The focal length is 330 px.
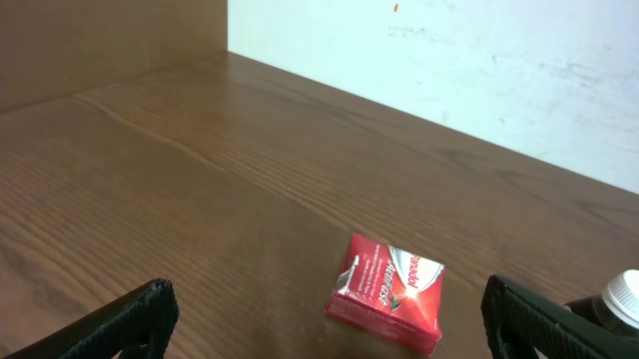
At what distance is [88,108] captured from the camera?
45.3 cm

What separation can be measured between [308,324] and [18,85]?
48.3 cm

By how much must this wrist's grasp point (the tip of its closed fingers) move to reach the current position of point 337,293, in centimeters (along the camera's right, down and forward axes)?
(1.3, 5.3, 15.0)

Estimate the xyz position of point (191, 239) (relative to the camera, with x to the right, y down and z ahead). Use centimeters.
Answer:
(-12.2, 5.6, 30.2)

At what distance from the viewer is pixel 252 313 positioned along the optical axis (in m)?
0.254

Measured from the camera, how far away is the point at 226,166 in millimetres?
398

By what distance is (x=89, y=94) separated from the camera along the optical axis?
0.483 metres

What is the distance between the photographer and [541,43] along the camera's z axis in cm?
46.1

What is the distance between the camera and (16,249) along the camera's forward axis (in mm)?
265

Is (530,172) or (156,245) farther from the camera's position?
(530,172)

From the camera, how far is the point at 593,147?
1.622ft

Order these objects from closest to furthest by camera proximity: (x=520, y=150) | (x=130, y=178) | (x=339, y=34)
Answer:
1. (x=130, y=178)
2. (x=520, y=150)
3. (x=339, y=34)

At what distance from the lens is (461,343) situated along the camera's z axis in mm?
262

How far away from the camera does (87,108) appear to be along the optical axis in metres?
0.452

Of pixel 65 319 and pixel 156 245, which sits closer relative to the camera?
pixel 65 319

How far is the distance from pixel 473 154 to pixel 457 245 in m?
0.227

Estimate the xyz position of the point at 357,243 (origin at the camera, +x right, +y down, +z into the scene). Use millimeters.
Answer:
(31, 56, 284)

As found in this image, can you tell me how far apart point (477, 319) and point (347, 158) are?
250mm

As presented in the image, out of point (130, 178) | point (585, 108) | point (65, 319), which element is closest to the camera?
point (65, 319)

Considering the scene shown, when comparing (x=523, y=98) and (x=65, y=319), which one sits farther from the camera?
(x=523, y=98)

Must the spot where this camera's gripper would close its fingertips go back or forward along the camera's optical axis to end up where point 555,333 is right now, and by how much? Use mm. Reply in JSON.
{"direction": "back", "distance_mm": 29}

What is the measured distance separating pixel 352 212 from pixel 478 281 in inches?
5.64

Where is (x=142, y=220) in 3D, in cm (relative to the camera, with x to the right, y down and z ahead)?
(-17.3, 3.9, 31.0)

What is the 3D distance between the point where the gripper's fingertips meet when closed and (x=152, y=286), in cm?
4.5

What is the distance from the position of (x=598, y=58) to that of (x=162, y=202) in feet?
1.927

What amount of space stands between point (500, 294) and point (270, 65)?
680mm

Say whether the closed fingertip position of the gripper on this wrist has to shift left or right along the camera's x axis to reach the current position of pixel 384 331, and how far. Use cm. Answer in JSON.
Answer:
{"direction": "right", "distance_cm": 4.9}
